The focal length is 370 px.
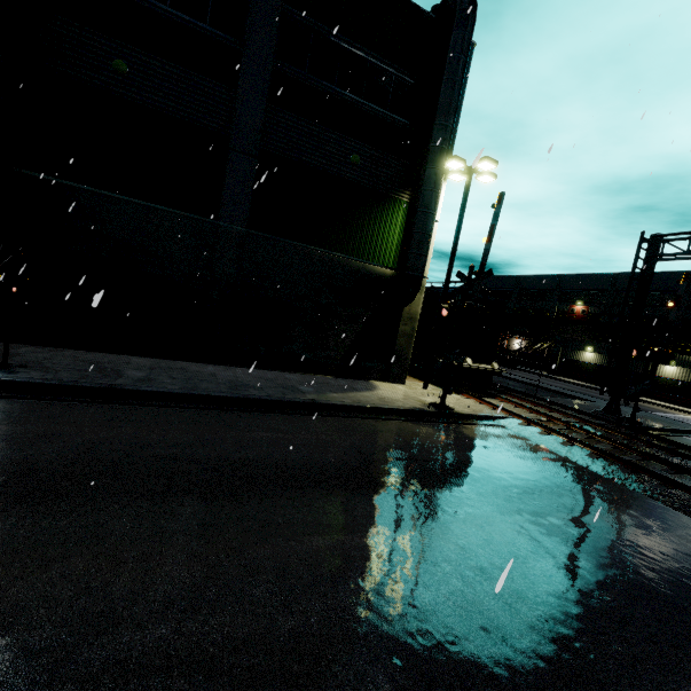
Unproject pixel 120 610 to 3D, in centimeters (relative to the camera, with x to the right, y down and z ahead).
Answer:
(-199, 236, 325)

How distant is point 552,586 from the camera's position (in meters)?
4.67

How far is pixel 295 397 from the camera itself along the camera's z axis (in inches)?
428

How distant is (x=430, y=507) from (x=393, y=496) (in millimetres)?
634

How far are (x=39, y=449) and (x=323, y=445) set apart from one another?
16.2 ft

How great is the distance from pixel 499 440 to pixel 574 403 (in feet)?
44.6

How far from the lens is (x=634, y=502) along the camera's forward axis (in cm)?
814

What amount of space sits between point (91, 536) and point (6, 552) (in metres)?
0.69

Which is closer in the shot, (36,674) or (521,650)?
(36,674)

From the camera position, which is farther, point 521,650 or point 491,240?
point 491,240

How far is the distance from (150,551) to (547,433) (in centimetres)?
1226

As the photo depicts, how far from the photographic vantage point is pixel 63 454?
5726 mm

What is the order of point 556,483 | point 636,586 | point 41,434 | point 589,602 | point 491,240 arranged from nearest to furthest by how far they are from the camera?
point 589,602
point 636,586
point 41,434
point 556,483
point 491,240

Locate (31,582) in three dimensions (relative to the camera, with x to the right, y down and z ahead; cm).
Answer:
(-287, 218, 337)

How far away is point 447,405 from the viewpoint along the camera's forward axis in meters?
14.0

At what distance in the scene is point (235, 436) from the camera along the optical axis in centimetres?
774

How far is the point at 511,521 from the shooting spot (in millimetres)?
6186

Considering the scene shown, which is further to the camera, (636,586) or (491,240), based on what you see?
(491,240)

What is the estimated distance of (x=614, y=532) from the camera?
651 cm

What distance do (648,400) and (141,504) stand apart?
4300cm

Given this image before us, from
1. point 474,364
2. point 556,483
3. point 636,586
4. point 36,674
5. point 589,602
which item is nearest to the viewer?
point 36,674

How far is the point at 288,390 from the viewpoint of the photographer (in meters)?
11.6

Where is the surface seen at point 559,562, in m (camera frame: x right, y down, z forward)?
(3.11, 3.15, 5.24)
